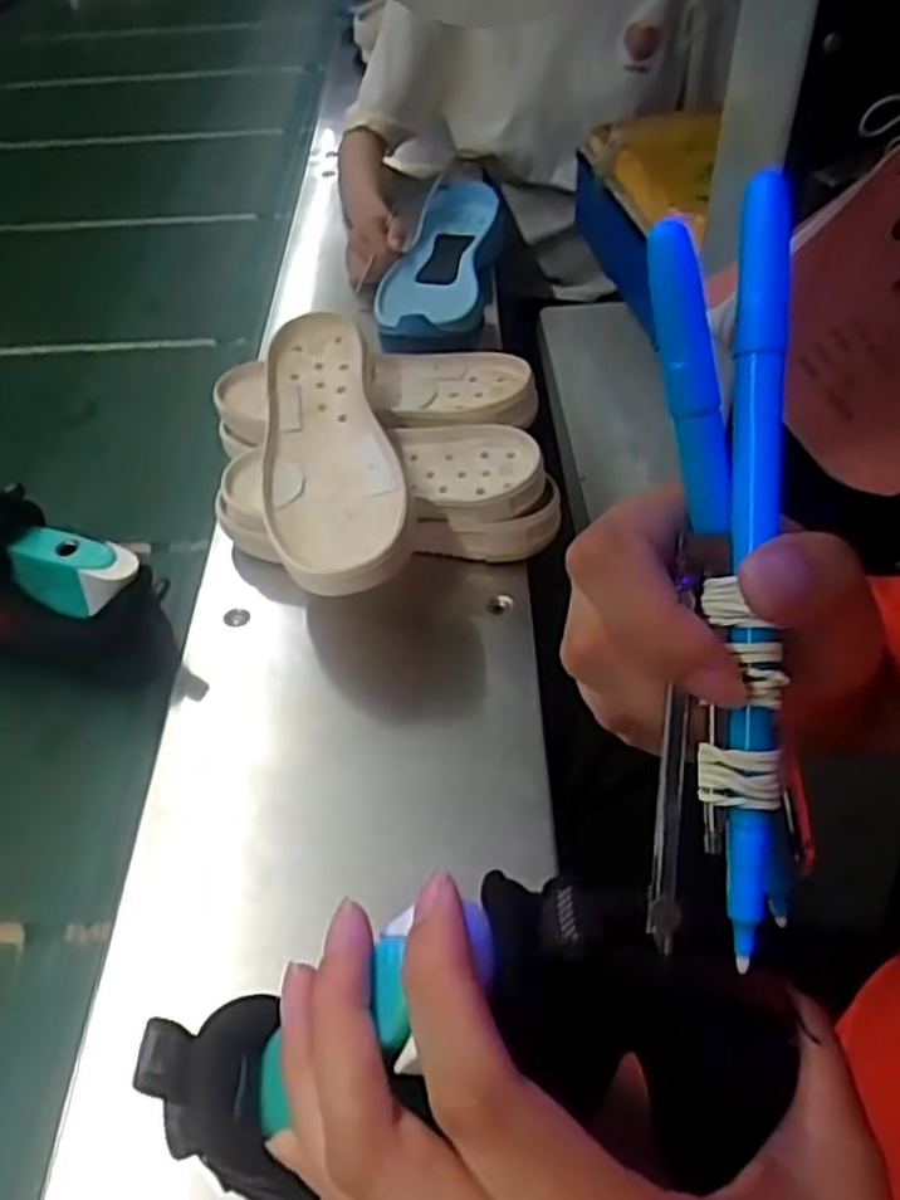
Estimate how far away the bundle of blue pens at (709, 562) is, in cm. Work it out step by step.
Opposite edges: (749, 183), (749, 970)
Physical size ~ 16.7 cm
Apparent size = 970 - 183 = 787 px
Focal length ~ 880 px
Depth = focal length * physical size / apparent size = 880 * 16.7 / 787 = 18.7 cm
